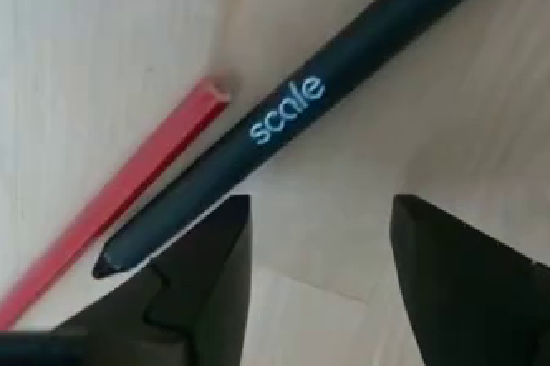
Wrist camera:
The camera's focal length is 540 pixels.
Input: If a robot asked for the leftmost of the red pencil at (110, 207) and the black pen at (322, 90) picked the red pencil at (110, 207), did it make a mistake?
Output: no
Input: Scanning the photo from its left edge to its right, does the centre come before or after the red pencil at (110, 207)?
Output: after
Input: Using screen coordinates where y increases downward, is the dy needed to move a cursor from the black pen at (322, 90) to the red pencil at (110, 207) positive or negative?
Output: positive
